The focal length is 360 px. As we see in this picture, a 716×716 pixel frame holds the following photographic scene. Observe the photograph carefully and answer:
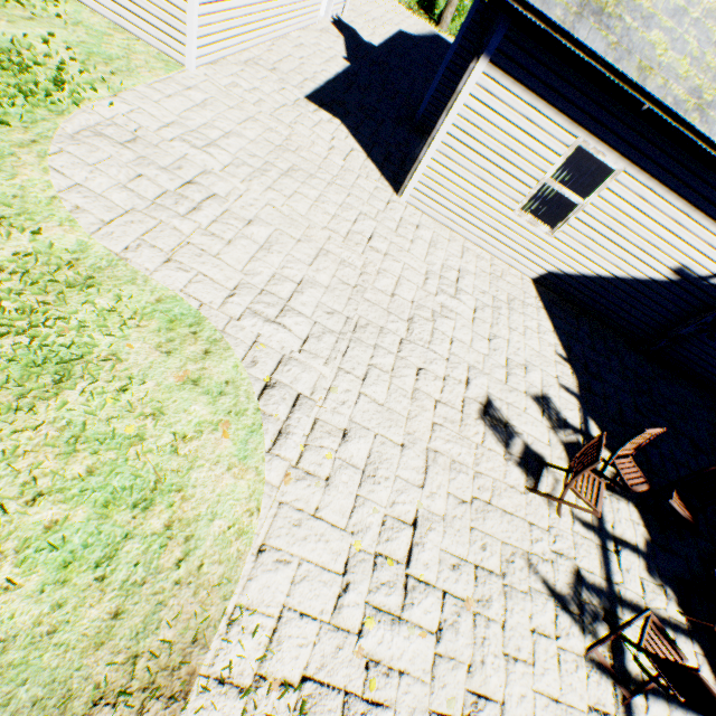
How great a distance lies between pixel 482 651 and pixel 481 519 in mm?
1285

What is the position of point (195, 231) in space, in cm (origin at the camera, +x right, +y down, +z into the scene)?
(-226, -176, 496)

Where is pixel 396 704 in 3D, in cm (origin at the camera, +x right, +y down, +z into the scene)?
(33, 300, 311)

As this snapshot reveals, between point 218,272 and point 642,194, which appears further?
point 642,194

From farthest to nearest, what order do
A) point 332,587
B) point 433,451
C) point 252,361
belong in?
point 433,451
point 252,361
point 332,587

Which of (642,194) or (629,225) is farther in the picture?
(629,225)

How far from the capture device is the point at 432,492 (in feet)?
14.2

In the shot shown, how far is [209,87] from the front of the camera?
23.0ft

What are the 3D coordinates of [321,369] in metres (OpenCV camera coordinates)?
(-0.47, 0.15, 4.61)

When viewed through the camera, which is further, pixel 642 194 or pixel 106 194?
pixel 642 194

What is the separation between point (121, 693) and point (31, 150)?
5962mm

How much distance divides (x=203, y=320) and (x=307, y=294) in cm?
151

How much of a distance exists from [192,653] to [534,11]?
8.42 meters

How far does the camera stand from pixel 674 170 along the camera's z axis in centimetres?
609

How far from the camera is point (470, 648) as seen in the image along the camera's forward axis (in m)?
3.58

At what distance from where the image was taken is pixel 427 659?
3381 millimetres

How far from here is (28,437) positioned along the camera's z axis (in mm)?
3041

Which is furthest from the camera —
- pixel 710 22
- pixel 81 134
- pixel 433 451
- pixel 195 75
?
pixel 195 75

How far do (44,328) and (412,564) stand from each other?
4.44 m

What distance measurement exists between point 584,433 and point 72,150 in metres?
8.83

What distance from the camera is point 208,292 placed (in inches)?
178

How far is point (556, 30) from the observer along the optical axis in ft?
16.9

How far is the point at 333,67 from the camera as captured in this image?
10156mm
